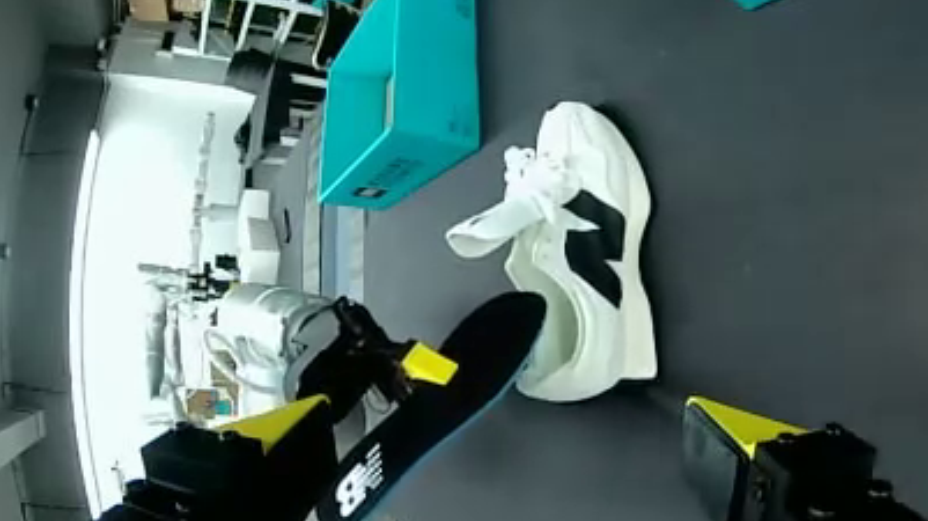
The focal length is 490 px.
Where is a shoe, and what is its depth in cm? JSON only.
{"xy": [570, 216], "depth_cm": 41.6}
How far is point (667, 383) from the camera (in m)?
0.404
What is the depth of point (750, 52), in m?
0.358
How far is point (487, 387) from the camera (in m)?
0.347
